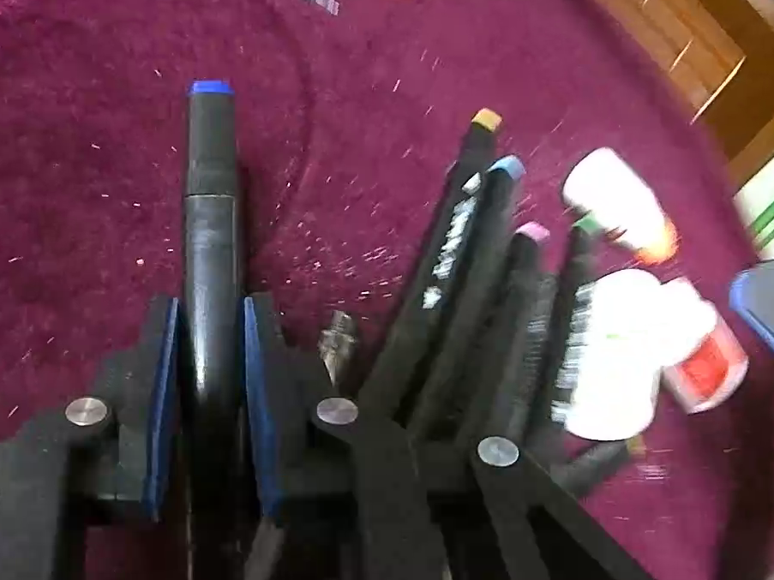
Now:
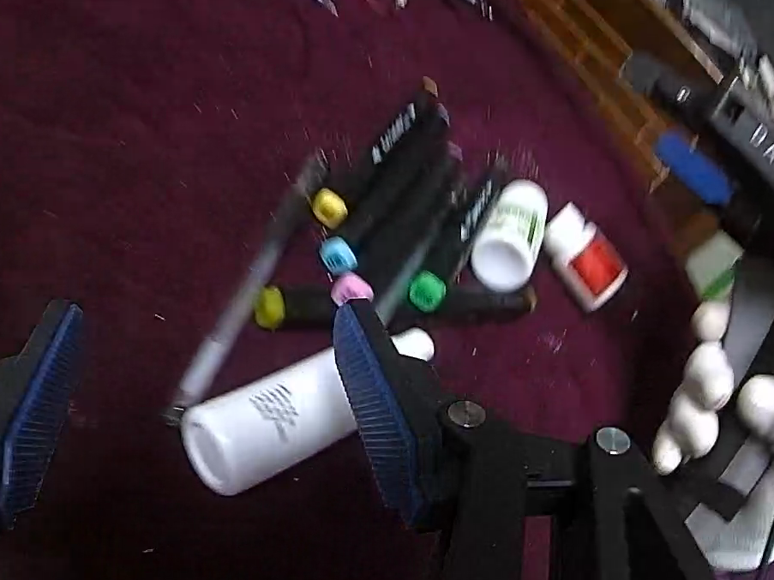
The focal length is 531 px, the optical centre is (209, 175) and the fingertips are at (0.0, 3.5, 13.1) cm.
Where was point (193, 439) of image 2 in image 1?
out of view
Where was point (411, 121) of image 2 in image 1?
[476, 204]
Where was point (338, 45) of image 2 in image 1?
[348, 72]
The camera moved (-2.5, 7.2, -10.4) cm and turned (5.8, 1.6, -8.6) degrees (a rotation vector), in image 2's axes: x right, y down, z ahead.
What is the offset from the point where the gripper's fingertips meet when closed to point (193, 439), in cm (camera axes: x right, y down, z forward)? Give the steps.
Match in image 1: out of view, so can't triangulate
Estimated depth ≈ 14.8 cm
Right of the camera ≈ -0.5 cm
Down from the camera ≈ 8.1 cm
Offset = (right, down, depth) - fingertips = (-0.5, 8.1, 14.8) - (0.0, 3.5, 13.1) = (-0.5, 4.6, 1.7) cm
Is that point where the fingertips would close? no
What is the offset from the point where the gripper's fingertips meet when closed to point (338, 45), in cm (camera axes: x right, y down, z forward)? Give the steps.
Match in image 1: (348, 72)
Lens distortion: small
With the camera's turn undone = (348, 72) rotated by (-5.8, -1.6, 8.6) degrees = (340, 148)
Disparity in y = 148 - 45 = 103 px
Pixels from centre = 148 - 175 = -27 px
Depth = (focal length × move down - pixels from centre × move ahead) / disparity = (531 × 7.2 - (-27) × (-10.4)) / 103 = (3823.2 - 280.8) / 103 = 3542.4 / 103 = 34.4 cm
Right of the camera ≈ 8.7 cm
Down from the camera ≈ -8.8 cm
Offset = (right, down, depth) - fingertips = (8.7, -8.8, 34.4) - (0.0, 3.5, 13.1) = (8.7, -12.3, 21.3) cm
Is that point where the fingertips would close? no
